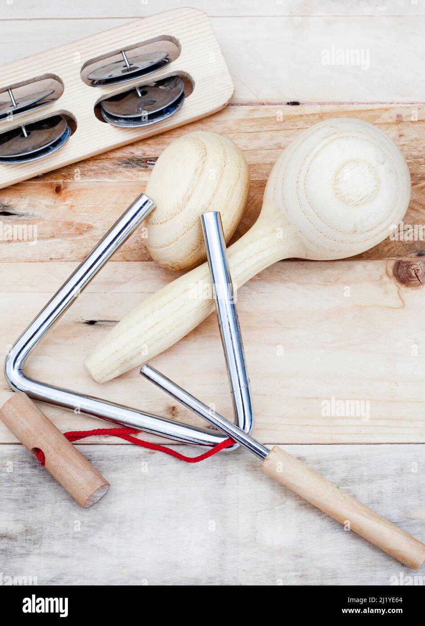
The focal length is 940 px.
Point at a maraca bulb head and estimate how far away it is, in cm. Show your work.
Pixel: (341, 187)
Endpoints: (296, 231), (391, 139)
Size in the image = √((391 - 296)² + (231 - 139)²) = 132 px
Actual size ≈ 6.6 cm
Depth = focal length · actual size / size in the image = 940 · 6.6 / 132 = 47.0 cm
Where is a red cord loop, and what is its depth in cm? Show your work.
Pixel: (142, 443)
Endpoints: (37, 449), (232, 445)
Size in the image = √((232 - 37)² + (449 - 445)²) = 195 px
Actual size ≈ 9.8 cm
Depth = focal length · actual size / size in the image = 940 · 9.8 / 195 = 47.2 cm
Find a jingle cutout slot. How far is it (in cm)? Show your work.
Pixel: (131, 62)
Endpoints: (81, 78), (179, 47)
Size in the image = √((179 - 81)² + (78 - 47)²) = 103 px
Actual size ≈ 5.8 cm
Depth = focal length · actual size / size in the image = 940 · 5.8 / 103 = 52.9 cm
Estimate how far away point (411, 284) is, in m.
0.51
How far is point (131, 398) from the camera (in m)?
0.49
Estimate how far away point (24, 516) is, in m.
0.47
